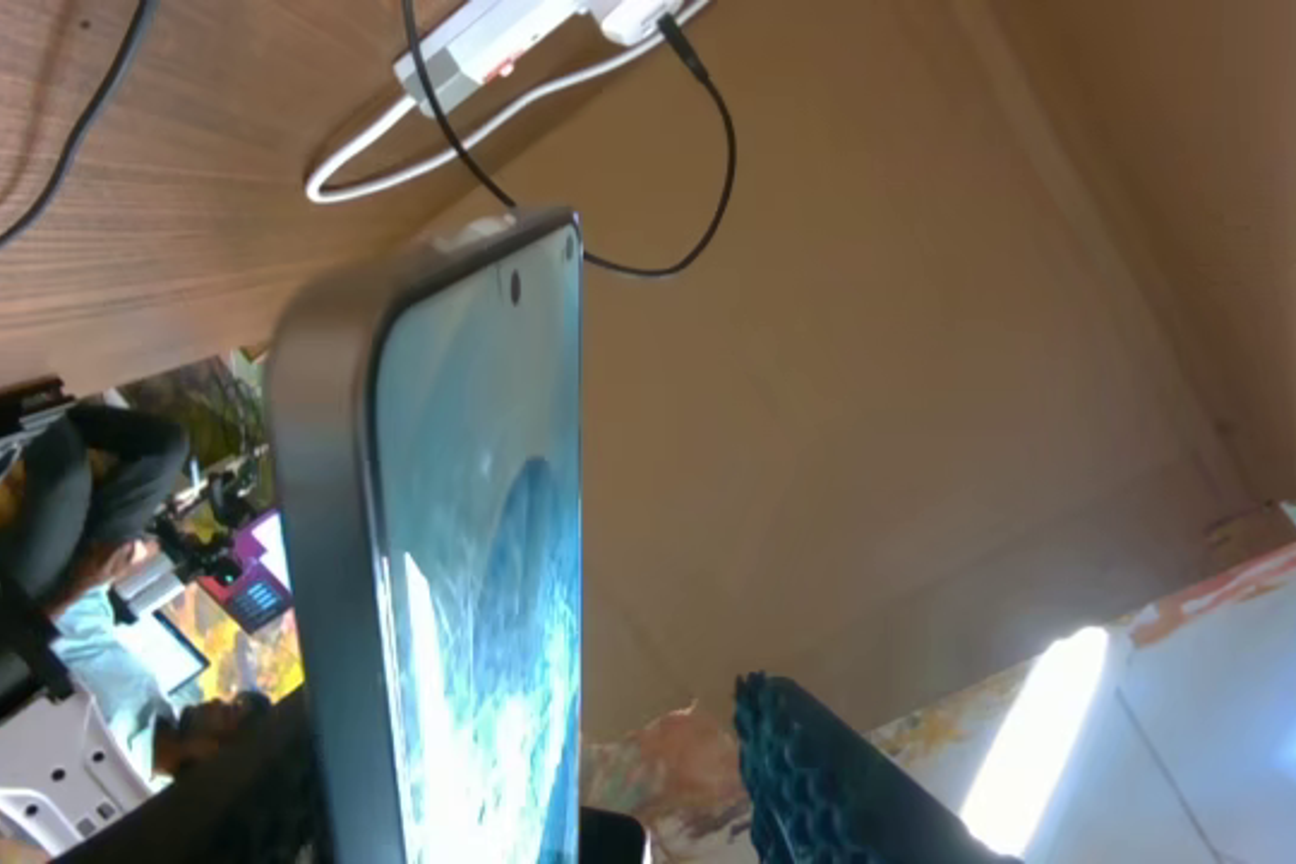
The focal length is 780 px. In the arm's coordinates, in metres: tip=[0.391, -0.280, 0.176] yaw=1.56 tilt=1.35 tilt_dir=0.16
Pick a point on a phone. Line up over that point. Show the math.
Phone: pixel (423, 382)
Going straight down, the gripper lands: above the picture
Offset right in the picture ~ 0.018 m
Offset up in the picture ~ 0.028 m (as if seen from straight overhead; perspective puts the point's pixel below the landing spot)
Picture right, in the arm's axes = (cos(yaw), sin(yaw)) = (cos(1.56), sin(1.56)) = (0.011, 1.000)
Picture up, in the arm's axes = (-sin(yaw), cos(yaw)) = (-1.000, 0.011)
Move = offset right * picture right + offset up * picture up = 0.018 * (0.011, 1.000) + 0.028 * (-1.000, 0.011) = (-0.028, 0.018) m
Goal = tip + move = (0.391, -0.280) + (-0.028, 0.018) = (0.363, -0.262) m
Distance to move = sqrt((-0.028)**2 + 0.018**2) = 0.033 m
Lined up before moving (within 0.02 m)? 0.033 >= 0.02, so no
